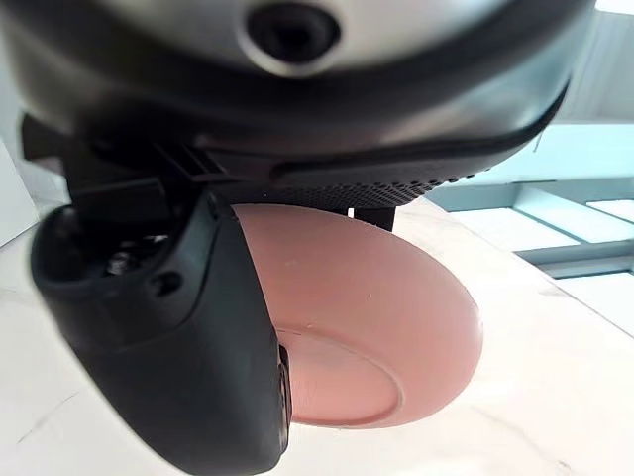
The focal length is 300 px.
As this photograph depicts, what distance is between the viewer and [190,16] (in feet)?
0.131

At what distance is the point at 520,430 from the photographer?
0.278 m

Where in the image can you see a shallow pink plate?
(385, 328)

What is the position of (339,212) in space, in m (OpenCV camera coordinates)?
(0.008, -0.013, 0.105)

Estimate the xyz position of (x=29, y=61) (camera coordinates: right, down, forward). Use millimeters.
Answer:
(-42, -28, 43)

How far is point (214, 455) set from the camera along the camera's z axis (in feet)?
0.234

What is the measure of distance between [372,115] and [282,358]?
9.6cm

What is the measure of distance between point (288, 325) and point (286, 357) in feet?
0.115

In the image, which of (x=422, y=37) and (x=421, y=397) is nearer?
(x=422, y=37)

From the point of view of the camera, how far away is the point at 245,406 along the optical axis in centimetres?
7.1

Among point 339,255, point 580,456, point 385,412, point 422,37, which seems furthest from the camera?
point 580,456

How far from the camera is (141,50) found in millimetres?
42

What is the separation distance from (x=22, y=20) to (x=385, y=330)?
0.352ft

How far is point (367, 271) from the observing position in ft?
0.329

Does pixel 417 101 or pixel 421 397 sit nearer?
pixel 417 101

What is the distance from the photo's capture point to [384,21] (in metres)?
0.043

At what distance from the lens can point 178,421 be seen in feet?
0.206

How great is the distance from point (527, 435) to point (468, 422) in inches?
2.05
